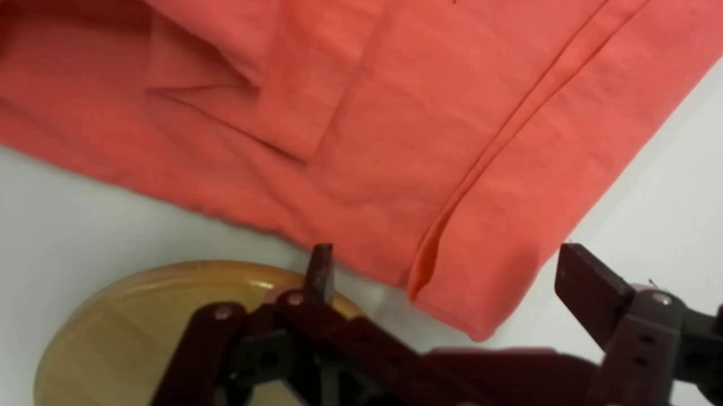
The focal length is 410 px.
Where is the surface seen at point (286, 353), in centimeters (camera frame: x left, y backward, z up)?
(2.1, -11.5, -4.1)

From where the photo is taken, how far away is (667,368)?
3.24 inches

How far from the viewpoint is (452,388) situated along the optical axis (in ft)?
0.244

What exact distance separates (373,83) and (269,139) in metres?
0.046

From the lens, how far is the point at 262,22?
5.35 inches

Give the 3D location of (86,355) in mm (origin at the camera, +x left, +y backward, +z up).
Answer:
(122, -182, -67)

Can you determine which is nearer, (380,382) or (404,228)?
(380,382)

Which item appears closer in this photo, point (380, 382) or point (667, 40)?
point (380, 382)

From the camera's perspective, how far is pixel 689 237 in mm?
204

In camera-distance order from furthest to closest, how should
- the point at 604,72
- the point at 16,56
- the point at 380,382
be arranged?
1. the point at 604,72
2. the point at 16,56
3. the point at 380,382

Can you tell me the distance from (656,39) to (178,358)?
191 mm

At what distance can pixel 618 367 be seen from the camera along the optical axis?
0.264 feet

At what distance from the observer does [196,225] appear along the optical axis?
7.04 inches

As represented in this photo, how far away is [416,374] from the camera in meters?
0.079

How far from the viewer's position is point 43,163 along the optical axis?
163 millimetres

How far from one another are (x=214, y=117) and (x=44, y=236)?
0.304 ft

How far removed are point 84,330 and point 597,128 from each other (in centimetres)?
23.1

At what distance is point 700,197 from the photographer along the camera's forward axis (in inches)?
7.73

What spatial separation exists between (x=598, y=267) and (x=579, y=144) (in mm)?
59

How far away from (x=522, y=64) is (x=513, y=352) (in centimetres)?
11.4

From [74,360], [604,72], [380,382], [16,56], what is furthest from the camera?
[74,360]

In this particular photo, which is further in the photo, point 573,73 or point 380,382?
point 573,73

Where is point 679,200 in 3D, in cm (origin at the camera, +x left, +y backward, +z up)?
(-14.9, -19.6, 0.2)
